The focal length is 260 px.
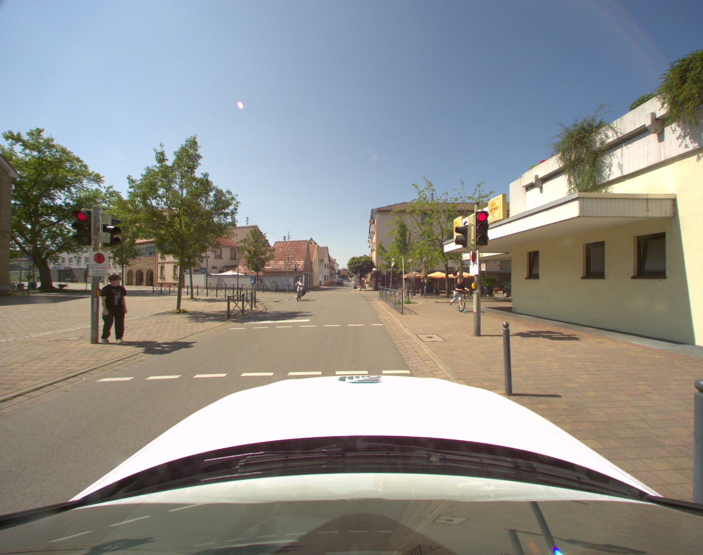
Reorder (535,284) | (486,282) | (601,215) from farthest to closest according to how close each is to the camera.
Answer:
(486,282), (535,284), (601,215)

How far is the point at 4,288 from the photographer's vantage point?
21128 mm

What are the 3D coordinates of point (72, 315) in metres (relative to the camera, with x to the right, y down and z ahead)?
(-11.89, 1.63, 11.00)

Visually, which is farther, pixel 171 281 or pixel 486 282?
pixel 171 281

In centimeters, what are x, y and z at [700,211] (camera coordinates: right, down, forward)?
(675, -125, 516)

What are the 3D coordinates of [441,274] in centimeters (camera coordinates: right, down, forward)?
(1086, -23, 3364)

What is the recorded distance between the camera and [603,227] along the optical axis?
698cm

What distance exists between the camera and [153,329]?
8.18 metres

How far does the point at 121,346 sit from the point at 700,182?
12826 mm

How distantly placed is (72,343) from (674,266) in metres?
13.7

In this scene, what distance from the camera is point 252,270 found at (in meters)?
33.5

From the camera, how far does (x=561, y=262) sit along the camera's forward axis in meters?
8.41

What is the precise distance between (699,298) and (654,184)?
103 inches

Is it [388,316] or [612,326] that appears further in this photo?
[388,316]

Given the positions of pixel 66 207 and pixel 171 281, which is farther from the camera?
pixel 171 281

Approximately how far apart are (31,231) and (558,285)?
48264 mm

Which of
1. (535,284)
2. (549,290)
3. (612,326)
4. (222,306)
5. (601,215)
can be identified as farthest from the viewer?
(222,306)

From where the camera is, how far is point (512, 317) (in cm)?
897

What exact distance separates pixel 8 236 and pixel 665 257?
126 feet

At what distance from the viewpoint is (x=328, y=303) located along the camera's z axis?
56.4 feet

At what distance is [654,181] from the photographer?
19.5 ft

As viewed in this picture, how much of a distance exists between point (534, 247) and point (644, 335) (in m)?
4.26

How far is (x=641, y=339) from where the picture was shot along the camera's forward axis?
555 cm
